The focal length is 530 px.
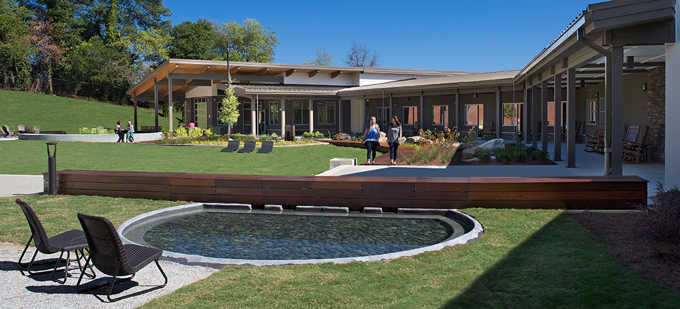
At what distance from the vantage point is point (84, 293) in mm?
5105

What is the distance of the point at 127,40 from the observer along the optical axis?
62.8 metres

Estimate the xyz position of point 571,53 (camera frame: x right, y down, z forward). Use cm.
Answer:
(548, -239, 1266)

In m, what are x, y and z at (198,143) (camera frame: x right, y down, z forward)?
(-7.32, -0.59, 27.59)

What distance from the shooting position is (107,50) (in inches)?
2298

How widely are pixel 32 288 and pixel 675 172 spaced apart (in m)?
9.75

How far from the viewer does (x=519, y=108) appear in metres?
27.8

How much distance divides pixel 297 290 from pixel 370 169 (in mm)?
9677

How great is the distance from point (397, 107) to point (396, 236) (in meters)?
26.7

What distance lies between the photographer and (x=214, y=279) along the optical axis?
5.38 meters

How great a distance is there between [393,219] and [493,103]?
20.5 metres

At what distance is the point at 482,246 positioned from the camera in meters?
6.43

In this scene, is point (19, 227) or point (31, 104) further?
point (31, 104)

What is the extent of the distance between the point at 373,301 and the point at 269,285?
1104mm

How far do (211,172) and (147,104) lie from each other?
5112 centimetres

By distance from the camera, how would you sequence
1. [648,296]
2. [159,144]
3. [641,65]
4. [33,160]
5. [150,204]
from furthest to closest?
1. [159,144]
2. [33,160]
3. [641,65]
4. [150,204]
5. [648,296]

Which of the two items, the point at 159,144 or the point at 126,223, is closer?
the point at 126,223

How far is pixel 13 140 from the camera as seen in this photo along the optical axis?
2878cm

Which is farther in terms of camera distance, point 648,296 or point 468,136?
point 468,136

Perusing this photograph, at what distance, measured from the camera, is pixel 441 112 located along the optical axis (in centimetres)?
3125

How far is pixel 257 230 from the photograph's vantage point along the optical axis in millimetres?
8219

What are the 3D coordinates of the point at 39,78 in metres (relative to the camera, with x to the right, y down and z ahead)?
(-31.57, -8.01, 56.16)

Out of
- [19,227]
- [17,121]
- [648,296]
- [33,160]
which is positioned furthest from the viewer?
[17,121]
